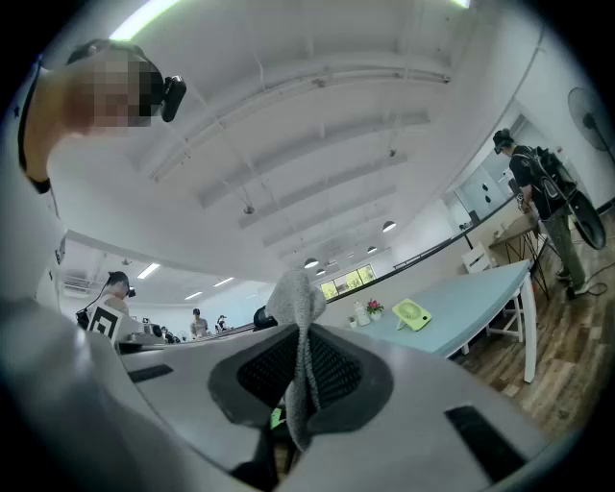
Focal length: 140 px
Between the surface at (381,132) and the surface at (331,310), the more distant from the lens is the surface at (381,132).
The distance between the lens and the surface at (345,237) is 21 feet.
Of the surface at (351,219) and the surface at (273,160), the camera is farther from the surface at (351,219).
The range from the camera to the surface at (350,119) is 7 feet.
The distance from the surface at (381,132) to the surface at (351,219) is 11 feet.
